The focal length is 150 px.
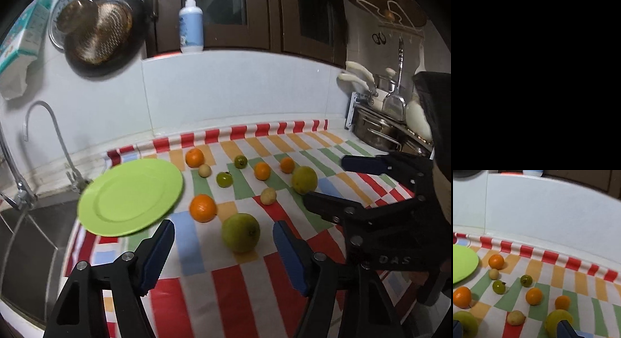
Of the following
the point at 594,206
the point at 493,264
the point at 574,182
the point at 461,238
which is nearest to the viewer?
the point at 493,264

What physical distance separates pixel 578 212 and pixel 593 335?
313 mm

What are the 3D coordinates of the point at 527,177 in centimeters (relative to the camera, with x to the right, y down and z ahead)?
(-1.7, -21.9, 38.2)

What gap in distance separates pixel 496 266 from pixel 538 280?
11.3 cm

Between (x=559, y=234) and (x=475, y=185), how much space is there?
30.2 cm

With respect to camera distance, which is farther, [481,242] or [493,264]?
[481,242]

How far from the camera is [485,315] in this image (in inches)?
9.25

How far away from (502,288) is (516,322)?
0.086 meters

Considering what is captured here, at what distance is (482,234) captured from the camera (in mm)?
467

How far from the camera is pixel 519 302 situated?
28.4 cm

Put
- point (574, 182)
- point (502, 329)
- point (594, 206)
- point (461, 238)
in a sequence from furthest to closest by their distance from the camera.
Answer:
point (461, 238)
point (574, 182)
point (594, 206)
point (502, 329)

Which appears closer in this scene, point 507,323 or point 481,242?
point 507,323

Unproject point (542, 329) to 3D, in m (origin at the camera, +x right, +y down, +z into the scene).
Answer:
(0.013, 0.131, 0.236)

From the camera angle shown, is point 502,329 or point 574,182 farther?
point 574,182

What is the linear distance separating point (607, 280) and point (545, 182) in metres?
0.346

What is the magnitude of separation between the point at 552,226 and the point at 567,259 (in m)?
0.108

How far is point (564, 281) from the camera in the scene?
385mm

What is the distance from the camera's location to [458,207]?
0.445 metres

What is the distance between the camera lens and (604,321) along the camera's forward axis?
0.927 feet

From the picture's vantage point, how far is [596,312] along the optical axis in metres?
0.301

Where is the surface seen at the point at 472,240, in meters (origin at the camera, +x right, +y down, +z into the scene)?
(-0.213, -0.052, 0.468)

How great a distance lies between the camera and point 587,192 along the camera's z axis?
1.224ft

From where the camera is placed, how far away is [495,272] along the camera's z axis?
0.326 metres
